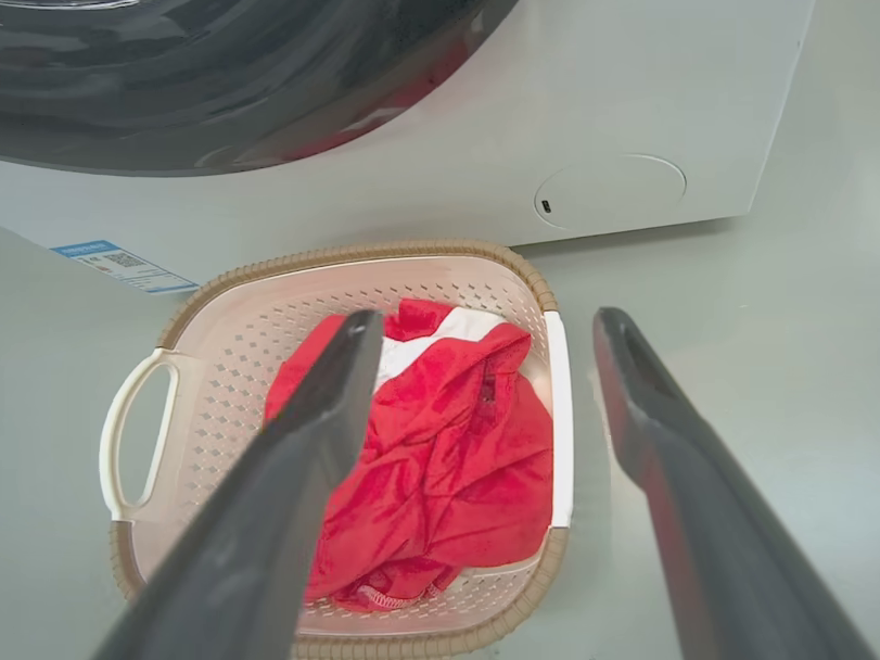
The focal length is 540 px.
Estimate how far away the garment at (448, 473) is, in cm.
35.8
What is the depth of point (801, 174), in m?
0.477
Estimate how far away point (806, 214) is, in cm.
46.0
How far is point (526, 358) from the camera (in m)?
0.397
